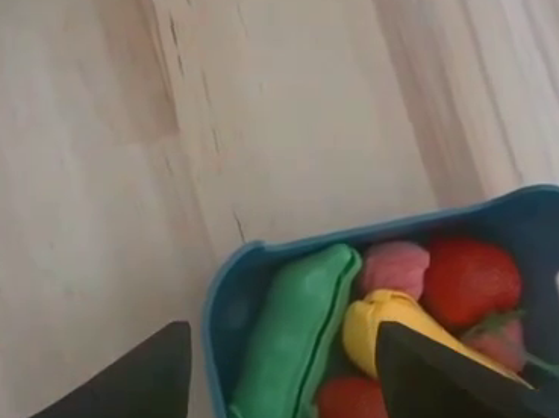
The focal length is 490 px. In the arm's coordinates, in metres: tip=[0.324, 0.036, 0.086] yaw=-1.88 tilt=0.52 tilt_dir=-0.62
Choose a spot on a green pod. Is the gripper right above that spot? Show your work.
Green pod: pixel (285, 362)
Spot straight below the gripper: (230, 328)
Gap right in the picture: about 0.016 m
Gap up in the picture: about -0.012 m
Picture right, in the arm's axes = (cos(yaw), sin(yaw)) = (cos(-1.88), sin(-1.88)) = (-0.304, -0.953)
Picture up, in the arm's axes = (-sin(yaw), cos(yaw)) = (0.953, -0.304)
Move = gap right * picture right + gap up * picture up = 0.016 * (-0.304, -0.953) + (-0.012) * (0.953, -0.304) = (-0.016, -0.012) m
Goal = tip + move = (0.324, 0.036) + (-0.016, -0.012) = (0.308, 0.024) m
Distance to move = sqrt((-0.016)^2 + (-0.012)^2) = 0.02000 m
Lined up (within 0.02 m)? 0.02000 >= 0.02, so no
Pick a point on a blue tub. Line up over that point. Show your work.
Blue tub: pixel (546, 288)
Spot straight below the gripper: (230, 328)
Gap right in the picture: about 0.125 m
Gap up in the picture: about 0.017 m
Picture right, in the arm's axes = (cos(yaw), sin(yaw)) = (cos(-1.88), sin(-1.88)) = (-0.304, -0.953)
Picture up, in the arm's axes = (-sin(yaw), cos(yaw)) = (0.953, -0.304)
Move = gap right * picture right + gap up * picture up = 0.125 * (-0.304, -0.953) + 0.017 * (0.953, -0.304) = (-0.022, -0.124) m
Goal = tip + move = (0.324, 0.036) + (-0.022, -0.124) = (0.302, -0.088) m
Distance to move = sqrt((-0.022)^2 + (-0.124)^2) = 0.126 m
Lined up to begin with (within 0.02 m)? 0.126 >= 0.02, so no
